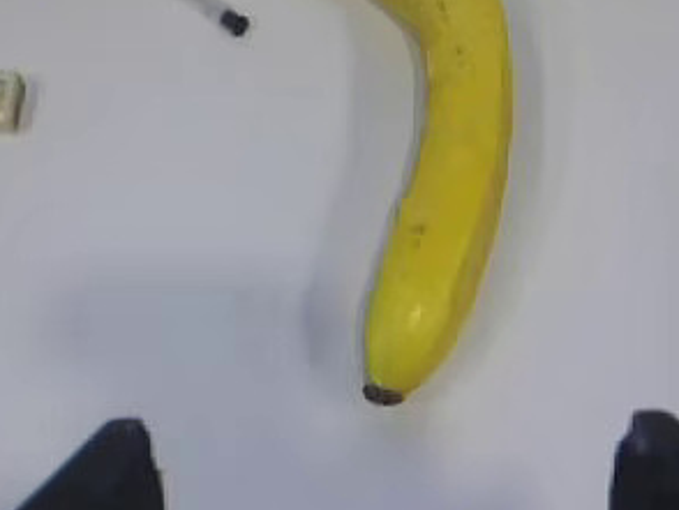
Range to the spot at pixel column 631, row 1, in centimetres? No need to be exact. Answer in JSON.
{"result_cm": 44}

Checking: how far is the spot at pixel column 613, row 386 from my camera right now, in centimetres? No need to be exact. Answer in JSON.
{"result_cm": 38}

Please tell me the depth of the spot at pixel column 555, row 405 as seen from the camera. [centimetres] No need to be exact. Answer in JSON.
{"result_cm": 38}

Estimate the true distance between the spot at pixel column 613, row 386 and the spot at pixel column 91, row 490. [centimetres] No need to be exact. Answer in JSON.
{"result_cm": 31}

